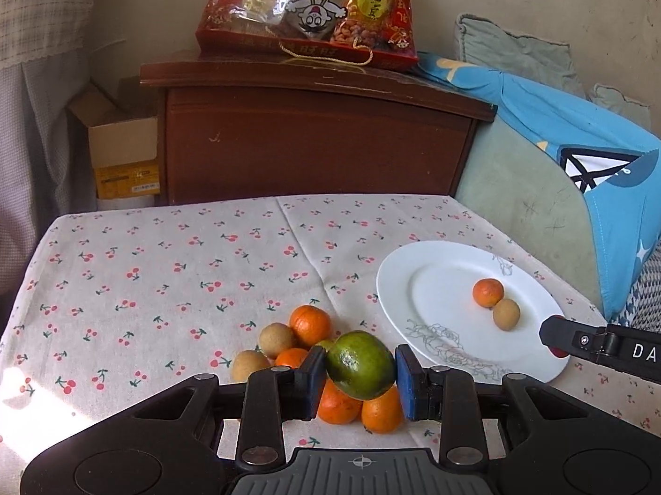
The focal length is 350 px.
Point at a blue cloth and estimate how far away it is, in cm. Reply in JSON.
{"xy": [629, 208], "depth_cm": 29.9}
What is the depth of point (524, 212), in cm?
44.5
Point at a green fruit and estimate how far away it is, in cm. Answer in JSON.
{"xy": [361, 367], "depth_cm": 13.4}
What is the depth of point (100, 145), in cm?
40.2
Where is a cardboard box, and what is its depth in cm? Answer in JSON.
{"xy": [122, 143], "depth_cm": 41.9}
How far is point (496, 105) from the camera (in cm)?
47.1
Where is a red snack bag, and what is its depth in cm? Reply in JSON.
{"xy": [309, 1], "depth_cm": 44.5}
